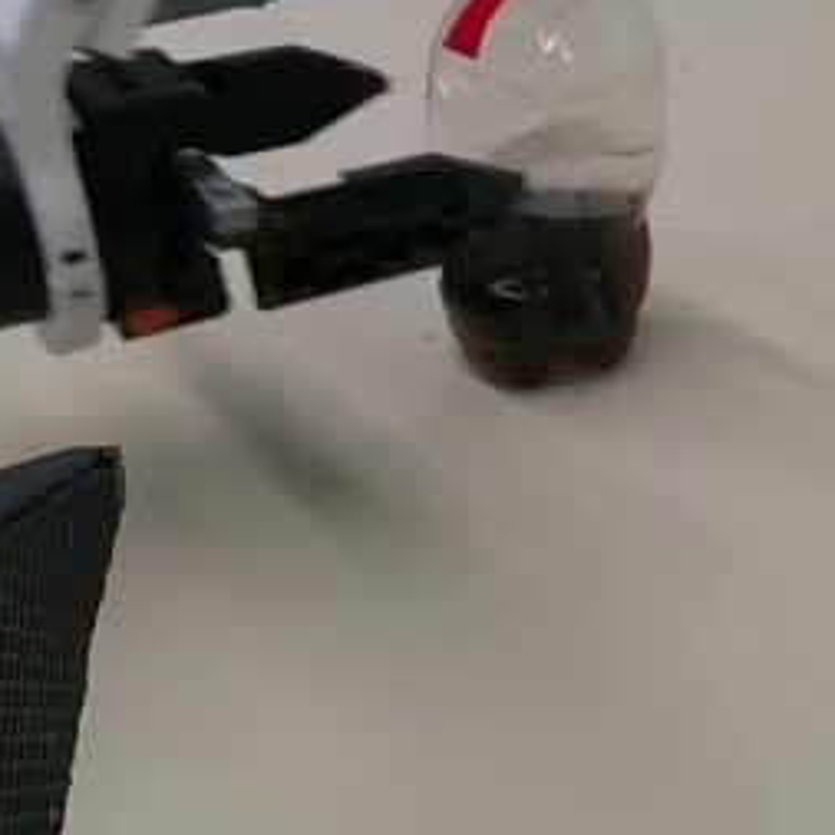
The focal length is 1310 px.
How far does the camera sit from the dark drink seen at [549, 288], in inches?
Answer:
15.4 inches
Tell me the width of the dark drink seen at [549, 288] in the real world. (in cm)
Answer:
6.4 centimeters
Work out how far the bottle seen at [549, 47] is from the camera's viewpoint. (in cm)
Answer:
36.6 centimeters
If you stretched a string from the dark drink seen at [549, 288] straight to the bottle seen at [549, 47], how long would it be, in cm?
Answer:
7.1 centimeters
